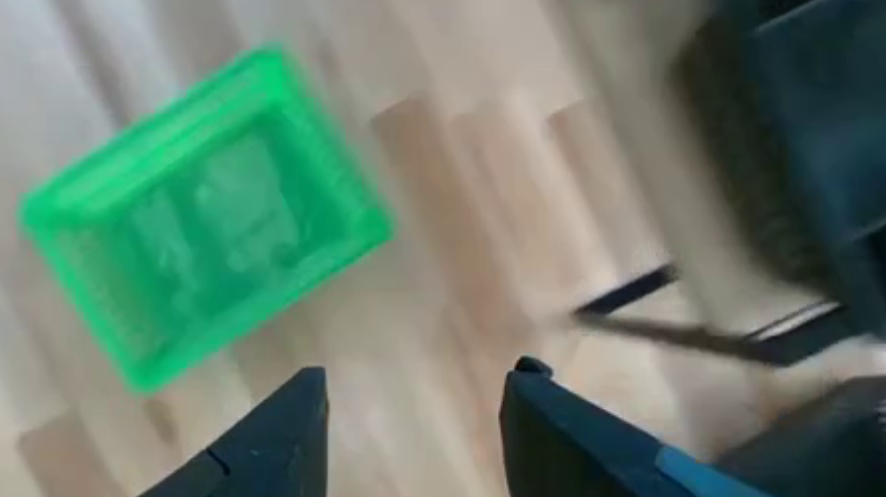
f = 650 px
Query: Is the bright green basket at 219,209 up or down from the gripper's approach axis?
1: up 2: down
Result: 2
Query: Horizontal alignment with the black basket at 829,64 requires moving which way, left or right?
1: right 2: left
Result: 1
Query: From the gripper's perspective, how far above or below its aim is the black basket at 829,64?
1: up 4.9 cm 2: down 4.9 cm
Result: 1
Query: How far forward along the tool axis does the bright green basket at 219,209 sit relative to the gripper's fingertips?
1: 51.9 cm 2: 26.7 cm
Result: 2
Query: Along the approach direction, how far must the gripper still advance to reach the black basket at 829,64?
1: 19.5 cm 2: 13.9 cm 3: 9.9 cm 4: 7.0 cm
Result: 2
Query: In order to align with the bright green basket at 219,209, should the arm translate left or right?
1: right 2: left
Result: 2
